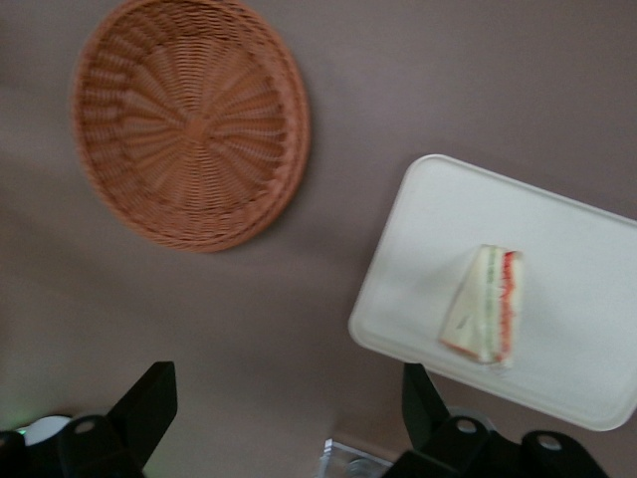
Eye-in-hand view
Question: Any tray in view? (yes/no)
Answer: yes

